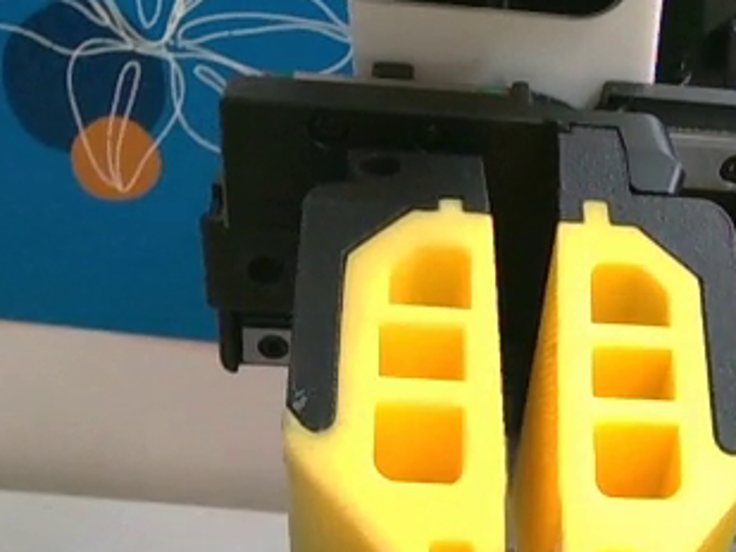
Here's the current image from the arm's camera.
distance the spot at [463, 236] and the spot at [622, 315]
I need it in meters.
Roughly 0.025 meters.
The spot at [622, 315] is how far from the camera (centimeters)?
Roughly 12.6 centimeters.
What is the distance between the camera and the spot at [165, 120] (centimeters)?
Roughly 67.8 centimeters.
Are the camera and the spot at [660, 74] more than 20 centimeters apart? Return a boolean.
True
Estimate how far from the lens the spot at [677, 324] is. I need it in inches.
Roughly 4.6 inches.
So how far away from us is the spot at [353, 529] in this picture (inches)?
Roughly 4.2 inches.
